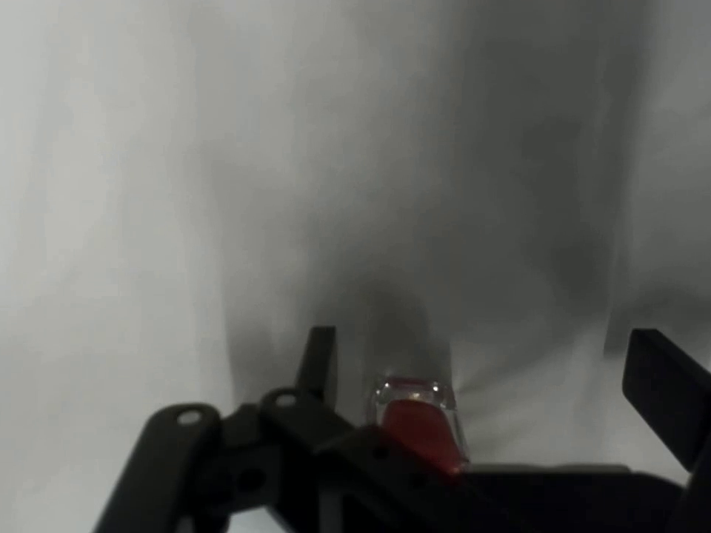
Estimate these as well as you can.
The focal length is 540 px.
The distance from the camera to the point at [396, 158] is 15.7 centimeters.
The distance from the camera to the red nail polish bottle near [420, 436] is 14.9 centimeters.
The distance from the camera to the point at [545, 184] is 15.7 centimeters.
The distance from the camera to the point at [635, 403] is 15.1 centimeters.
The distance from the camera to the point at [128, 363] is 18.1 centimeters.
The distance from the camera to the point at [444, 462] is 13.8 centimeters.
